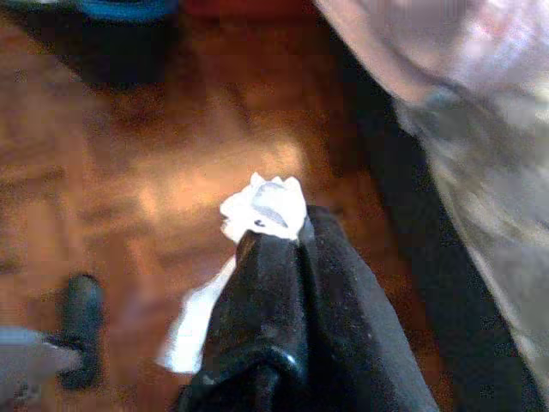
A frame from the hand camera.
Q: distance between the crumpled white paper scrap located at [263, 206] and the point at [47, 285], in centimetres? Straight line: 73.3 centimetres.
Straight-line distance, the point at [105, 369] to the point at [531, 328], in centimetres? 65.5 centimetres
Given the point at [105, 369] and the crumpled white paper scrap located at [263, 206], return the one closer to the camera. The closer one is the crumpled white paper scrap located at [263, 206].
